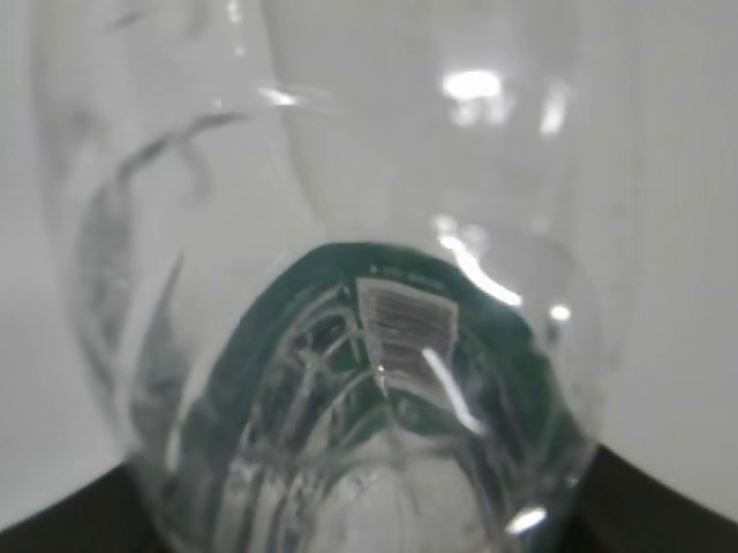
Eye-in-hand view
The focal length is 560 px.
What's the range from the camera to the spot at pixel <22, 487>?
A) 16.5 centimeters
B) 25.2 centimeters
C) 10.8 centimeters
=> B
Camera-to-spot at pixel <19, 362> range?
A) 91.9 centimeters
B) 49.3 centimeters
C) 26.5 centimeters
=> C
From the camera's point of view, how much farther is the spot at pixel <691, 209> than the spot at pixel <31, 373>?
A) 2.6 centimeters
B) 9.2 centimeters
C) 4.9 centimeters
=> C
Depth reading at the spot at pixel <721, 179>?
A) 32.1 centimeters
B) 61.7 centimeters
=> A
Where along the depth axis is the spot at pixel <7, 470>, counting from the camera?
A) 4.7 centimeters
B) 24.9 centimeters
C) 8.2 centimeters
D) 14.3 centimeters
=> B
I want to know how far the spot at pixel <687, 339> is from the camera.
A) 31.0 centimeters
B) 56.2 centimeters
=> A
